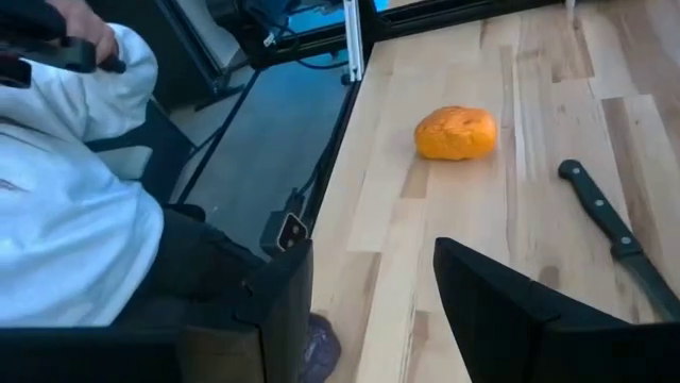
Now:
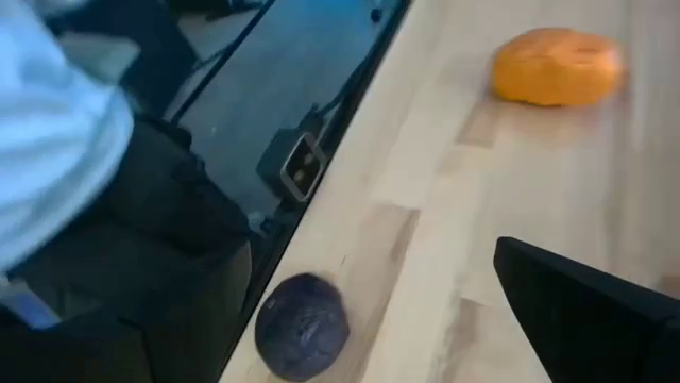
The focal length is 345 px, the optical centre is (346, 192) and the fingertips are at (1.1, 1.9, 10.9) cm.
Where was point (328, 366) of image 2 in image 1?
[330, 373]
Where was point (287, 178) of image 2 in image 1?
[281, 246]
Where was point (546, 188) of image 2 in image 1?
[465, 221]
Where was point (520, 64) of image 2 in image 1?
[432, 136]
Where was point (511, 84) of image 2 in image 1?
[430, 149]
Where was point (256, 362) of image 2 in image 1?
out of view
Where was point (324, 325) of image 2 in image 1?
[320, 343]
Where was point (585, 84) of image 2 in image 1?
[475, 144]
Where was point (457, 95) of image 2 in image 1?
[396, 161]
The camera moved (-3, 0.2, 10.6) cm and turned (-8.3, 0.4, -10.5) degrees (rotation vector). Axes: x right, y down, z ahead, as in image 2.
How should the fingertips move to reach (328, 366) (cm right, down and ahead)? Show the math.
Match in image 1: (330, 373)
Lens distortion: small
Without the rotation = (330, 373) rotated by (8.3, -0.4, 10.5) degrees = (302, 308)
Parallax in y = 308 - 366 = -58 px
Pixels from centre = 308 - 192 = 116 px
Depth = (focal length · move down - pixels from centre · move ahead) / parallax = (345 · 0.2 - 116 · 10.6) / (-58) = (69 - 1229.6) / (-58) = -1160.6 / (-58) = 20.0 cm
Right of the camera = (x - centre x) · depth / focal length = (328 - 346) · 20.0 / 345 = -1.0 cm
Down from the camera = (y - centre y) · depth / focal length = (366 - 192) · 20.0 / 345 = 10.1 cm
From the fingertips = (right, down, depth) - fingertips = (-1.0, 10.1, 20.0) - (1.1, 1.9, 10.9) = (-2.1, 8.2, 9.1) cm
Between the fingers? no
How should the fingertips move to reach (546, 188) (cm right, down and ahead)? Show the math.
Match in image 1: (465, 221)
Lens distortion: small
Without the rotation = (465, 221) rotated by (8.3, -0.4, 10.5) degrees = (459, 192)
Parallax in x = 459 - 546 = -87 px
Pixels from centre = 459 - 346 = 113 px
Depth = (focal length · move right - pixels from centre · move ahead) / parallax = (345 · (-3) - 113 · 10.6) / (-87) = (-1035 - 1197.8) / (-87) = -2232.8 / (-87) = 25.7 cm
Right of the camera = (x - centre x) · depth / focal length = (546 - 346) · 25.7 / 345 = 14.9 cm
Down from the camera = (y - centre y) · depth / focal length = (188 - 192) · 25.7 / 345 = -0.3 cm
From the fingertips = (right, down, depth) - fingertips = (14.9, -0.3, 25.7) - (1.1, 1.9, 10.9) = (13.8, -2.2, 14.8) cm
Between the fingers? no
